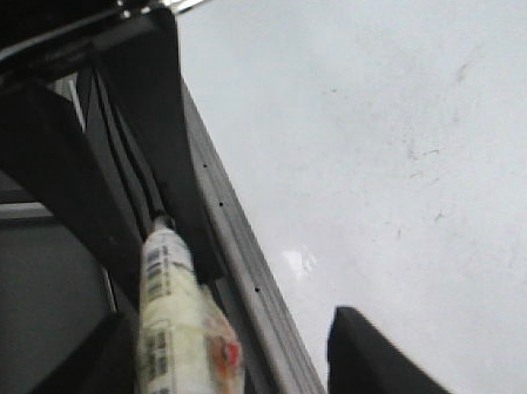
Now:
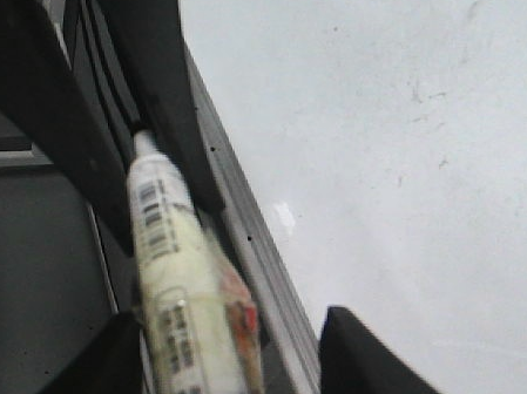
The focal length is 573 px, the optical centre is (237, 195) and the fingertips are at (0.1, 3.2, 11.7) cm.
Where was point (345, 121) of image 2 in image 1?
[345, 177]
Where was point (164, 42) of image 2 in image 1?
[171, 134]
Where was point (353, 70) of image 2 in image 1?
[352, 129]
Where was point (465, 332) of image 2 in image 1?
[464, 380]
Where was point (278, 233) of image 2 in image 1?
[284, 284]
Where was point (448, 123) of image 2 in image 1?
[443, 179]
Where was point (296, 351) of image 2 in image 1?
out of view
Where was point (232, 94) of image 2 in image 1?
[239, 152]
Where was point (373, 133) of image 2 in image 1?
[372, 188]
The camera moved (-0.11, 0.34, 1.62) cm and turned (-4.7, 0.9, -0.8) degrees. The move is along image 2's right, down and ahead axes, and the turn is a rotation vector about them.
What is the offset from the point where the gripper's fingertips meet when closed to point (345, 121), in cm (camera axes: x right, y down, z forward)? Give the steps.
Same point in image 1: (345, 177)
Lens distortion: small
With the camera's turn undone = (345, 177) rotated by (4.7, -0.9, 0.8) degrees = (337, 131)
Shift in y = 131 - 121 = 10 px
Pixels from centre = 131 - 195 = -64 px
Depth = (focal length * move down - pixels from centre * move ahead) / shift = (573 * 0.34 - (-64) * 1.62) / 10 = (194.82 - (-103.68)) / 10 = 298.5 / 10 = 29.9 cm
Right of the camera = (x - centre x) * depth / focal length = (345 - 237) * 29.9 / 573 = 5.6 cm
Down from the camera = (y - centre y) * depth / focal length = (121 - 195) * 29.9 / 573 = -3.9 cm
From the fingertips = (right, down, depth) - fingertips = (5.6, -3.9, 29.9) - (0.1, 3.2, 11.7) = (5.5, -7.1, 18.2) cm
If I closed now, would that point be between the fingertips? no
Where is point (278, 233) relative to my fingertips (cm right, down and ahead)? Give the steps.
Same point in image 1: (284, 284)
Lens distortion: small
With the camera's turn undone = (284, 284) rotated by (4.7, -0.9, 0.8) degrees = (274, 237)
Shift in x = 274 - 278 = -4 px, too small to triangulate
Depth ≈ 29.0 cm
Right of the camera = (x - centre x) * depth / focal length = (278 - 237) * 29.0 / 573 = 2.1 cm
Down from the camera = (y - centre y) * depth / focal length = (233 - 195) * 29.0 / 573 = 1.9 cm
From the fingertips = (right, down, depth) - fingertips = (2.1, 1.9, 29.0) - (0.1, 3.2, 11.7) = (2.0, -1.3, 17.3) cm
If I closed now, would that point be between the fingertips? no
